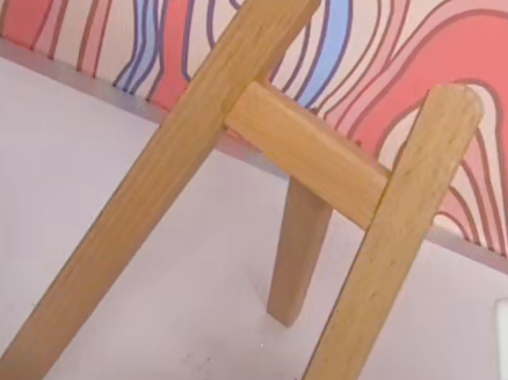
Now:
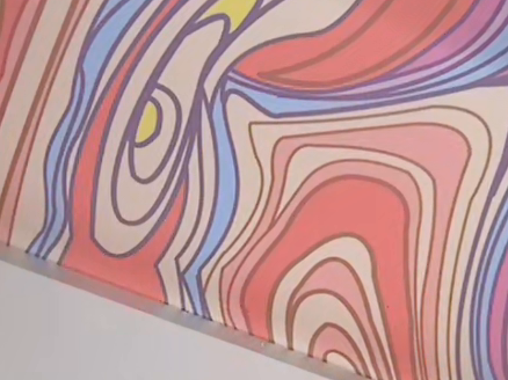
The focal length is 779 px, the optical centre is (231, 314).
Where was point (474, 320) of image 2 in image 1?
out of view
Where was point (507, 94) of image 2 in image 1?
out of view
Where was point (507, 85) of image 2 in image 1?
out of view
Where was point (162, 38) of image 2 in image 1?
out of view
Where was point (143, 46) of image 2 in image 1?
out of view
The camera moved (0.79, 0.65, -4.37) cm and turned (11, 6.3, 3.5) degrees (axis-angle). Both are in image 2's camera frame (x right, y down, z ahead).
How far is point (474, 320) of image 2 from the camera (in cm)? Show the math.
In image 1: out of view, so can't triangulate
Depth ≈ 66.0 cm
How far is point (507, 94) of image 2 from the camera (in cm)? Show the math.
In image 1: out of view, so can't triangulate
Depth ≈ 55.5 cm
